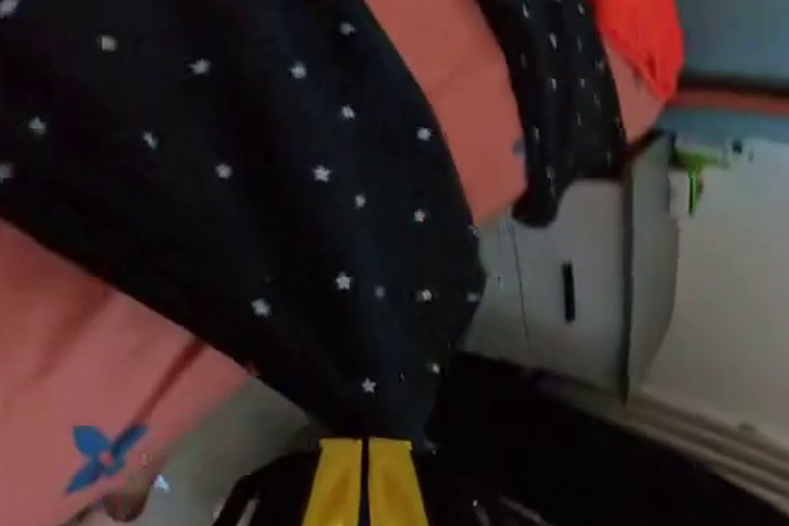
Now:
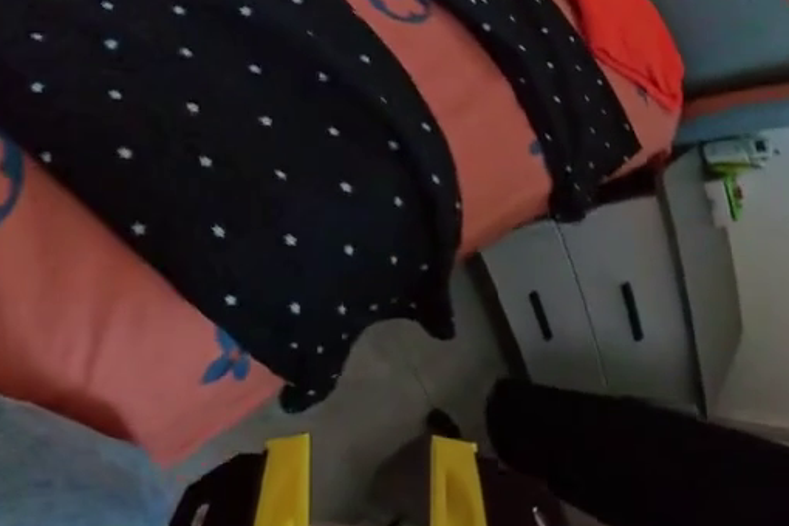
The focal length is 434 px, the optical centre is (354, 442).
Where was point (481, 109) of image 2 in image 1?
[466, 88]
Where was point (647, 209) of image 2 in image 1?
[608, 194]
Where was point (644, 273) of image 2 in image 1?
[589, 256]
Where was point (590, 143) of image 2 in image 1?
[575, 136]
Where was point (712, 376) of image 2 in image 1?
[638, 364]
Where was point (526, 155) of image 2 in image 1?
[508, 153]
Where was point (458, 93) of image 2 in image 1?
[440, 64]
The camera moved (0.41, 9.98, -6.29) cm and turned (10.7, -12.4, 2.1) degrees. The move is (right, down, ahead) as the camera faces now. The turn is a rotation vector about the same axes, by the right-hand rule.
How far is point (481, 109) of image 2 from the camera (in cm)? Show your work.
Match in image 1: (466, 88)
Lens distortion: too large to triangulate
Depth by eye ≈ 30.4 cm
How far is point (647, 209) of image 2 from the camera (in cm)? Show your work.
Match in image 1: (608, 194)
Lens distortion: too large to triangulate
Depth by eye ≈ 62.5 cm
